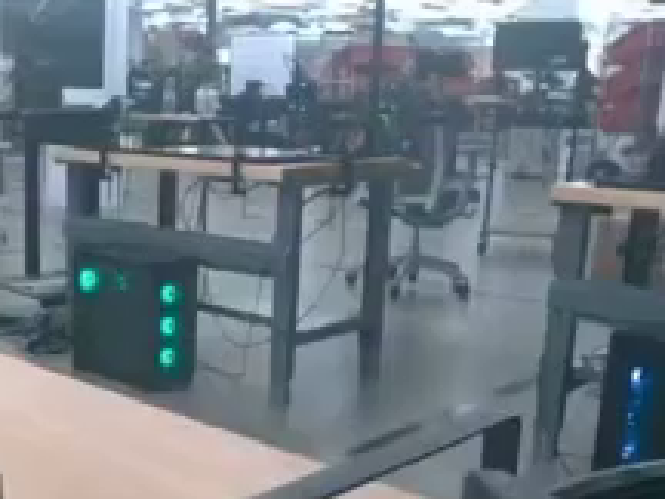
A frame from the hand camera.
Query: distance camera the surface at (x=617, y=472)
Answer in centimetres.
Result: 24.8 centimetres
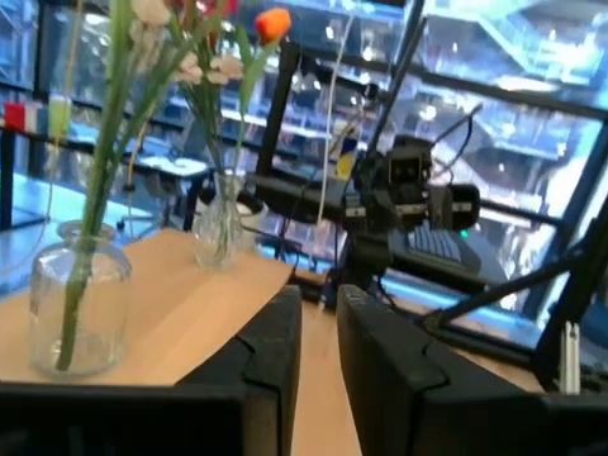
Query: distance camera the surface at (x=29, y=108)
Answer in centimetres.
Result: 207.3 centimetres
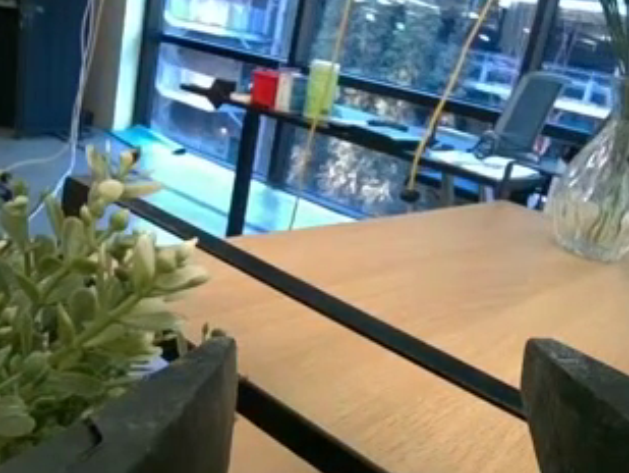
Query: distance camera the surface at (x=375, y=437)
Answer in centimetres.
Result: 17.8 centimetres
